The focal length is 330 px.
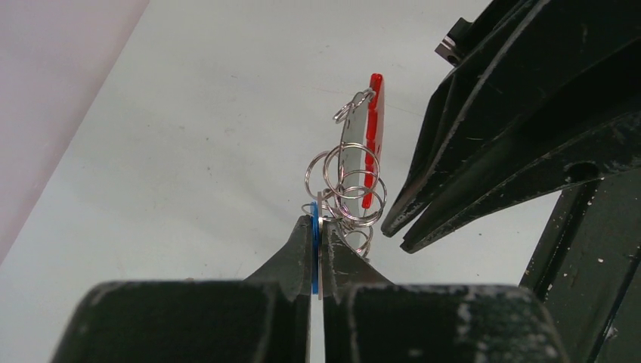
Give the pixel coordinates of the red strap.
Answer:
[374, 121]

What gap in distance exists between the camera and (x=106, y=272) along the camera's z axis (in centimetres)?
49.5

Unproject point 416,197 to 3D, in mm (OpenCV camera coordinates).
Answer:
(39, 6, 138)

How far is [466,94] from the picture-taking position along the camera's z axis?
5.38 inches

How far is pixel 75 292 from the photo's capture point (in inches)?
19.75

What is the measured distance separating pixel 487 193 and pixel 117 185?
0.56 meters

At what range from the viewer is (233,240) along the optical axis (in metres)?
0.45

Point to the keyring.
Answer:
[344,204]

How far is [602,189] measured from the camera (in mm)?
355

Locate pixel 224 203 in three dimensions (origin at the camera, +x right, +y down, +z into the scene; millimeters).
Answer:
(-141, 30, 468)

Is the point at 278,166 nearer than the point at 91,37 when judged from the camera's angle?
Yes

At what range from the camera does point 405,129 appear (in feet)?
1.39

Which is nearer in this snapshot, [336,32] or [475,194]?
[475,194]

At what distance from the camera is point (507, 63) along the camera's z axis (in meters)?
0.09

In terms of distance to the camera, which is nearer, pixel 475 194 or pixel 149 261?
pixel 475 194

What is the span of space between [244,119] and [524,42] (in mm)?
437

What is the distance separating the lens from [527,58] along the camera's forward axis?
0.09m

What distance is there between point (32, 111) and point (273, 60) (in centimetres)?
38.4

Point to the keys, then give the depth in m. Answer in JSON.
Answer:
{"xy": [314, 246], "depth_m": 0.107}

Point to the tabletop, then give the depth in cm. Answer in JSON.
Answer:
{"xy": [189, 151], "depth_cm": 49.9}

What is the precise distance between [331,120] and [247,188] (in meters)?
0.15
